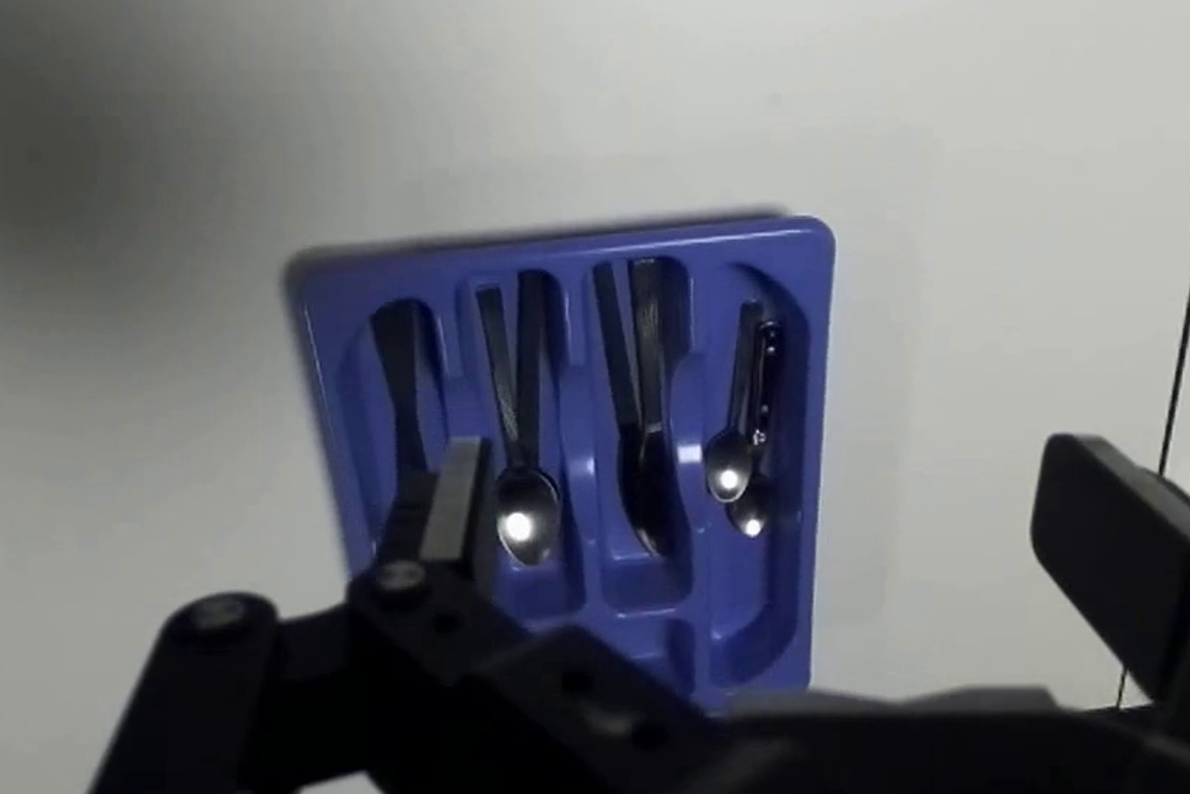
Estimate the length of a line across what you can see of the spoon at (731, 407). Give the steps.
Real span ≈ 10.2 cm
Edges: (726, 503), (736, 336)
Apparent span = √((736 − 726)² + (503 − 336)²) = 167 px
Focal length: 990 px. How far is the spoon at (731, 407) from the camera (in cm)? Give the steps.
Depth = focal length × real span / apparent span = 990 × 10.2 / 167 = 60.5 cm
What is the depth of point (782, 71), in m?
0.523
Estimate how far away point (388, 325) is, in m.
0.548
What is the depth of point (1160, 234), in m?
0.592
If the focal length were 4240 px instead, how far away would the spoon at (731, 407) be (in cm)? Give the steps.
Depth = focal length × real span / apparent span = 4240 × 10.2 / 167 = 259.0 cm
